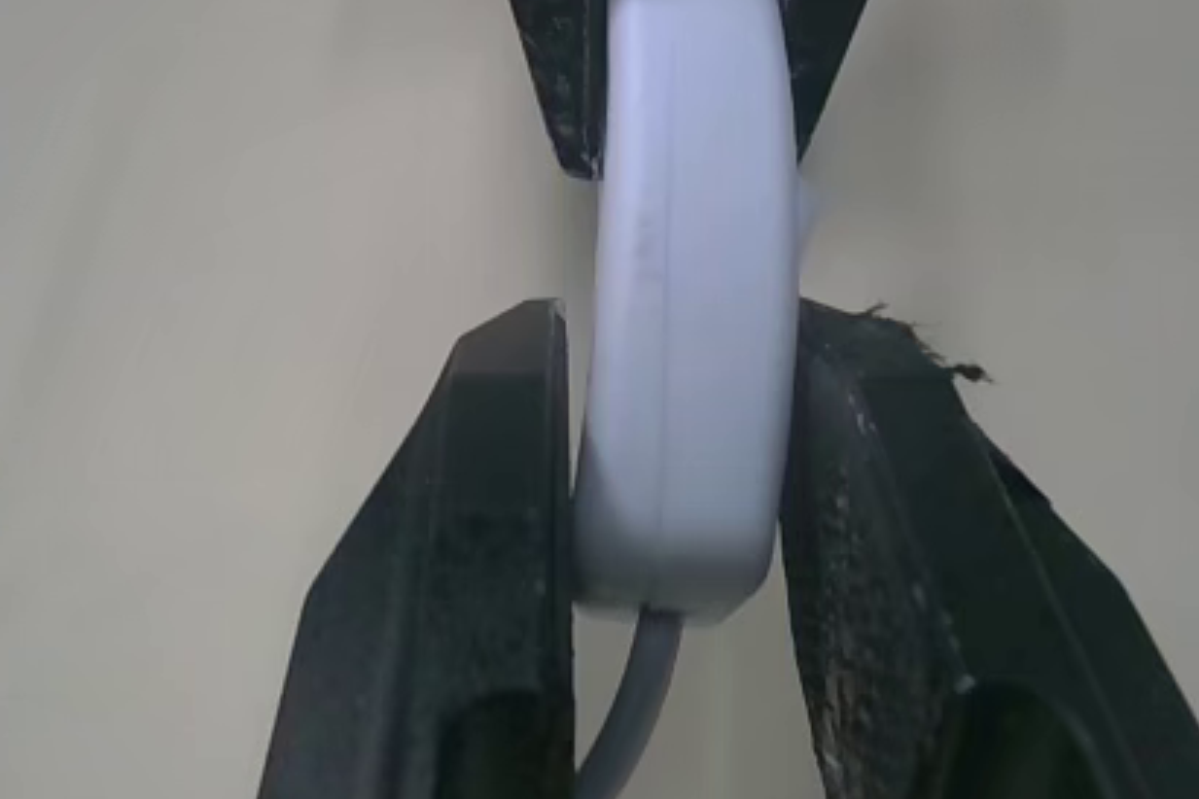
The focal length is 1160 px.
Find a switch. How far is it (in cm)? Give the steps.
Location: (672, 319)
Opposite edges: (596, 257), (797, 269)
Apparent size = sqrt((797 - 596)^2 + (269 - 257)^2) = 201 px
True size: about 1.4 cm
Depth = focal length * true size / apparent size = 1160 * 1.4 / 201 = 8.1 cm
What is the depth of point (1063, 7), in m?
0.164
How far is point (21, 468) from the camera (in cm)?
17.5
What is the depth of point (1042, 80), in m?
0.159
